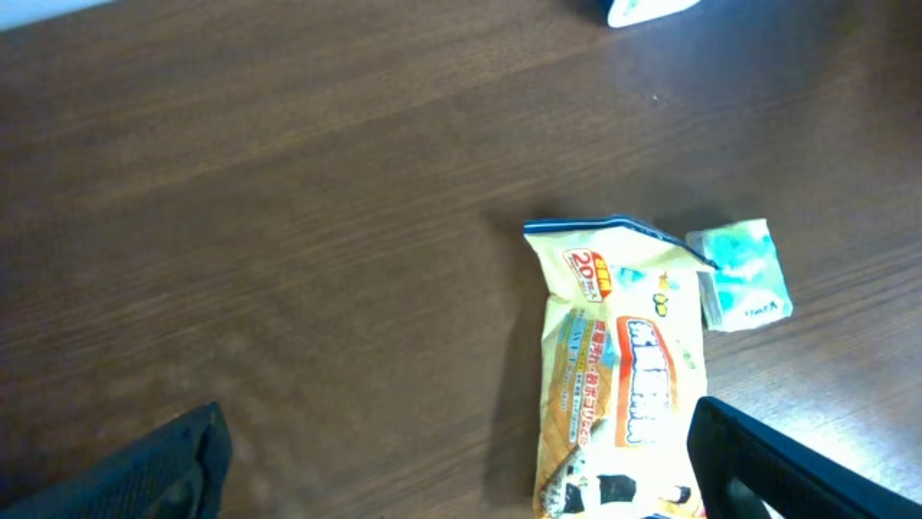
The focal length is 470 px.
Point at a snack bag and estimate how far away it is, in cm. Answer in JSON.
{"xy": [623, 376], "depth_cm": 29.4}
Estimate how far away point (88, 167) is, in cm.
33.9
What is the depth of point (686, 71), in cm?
38.0
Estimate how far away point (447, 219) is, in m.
0.35
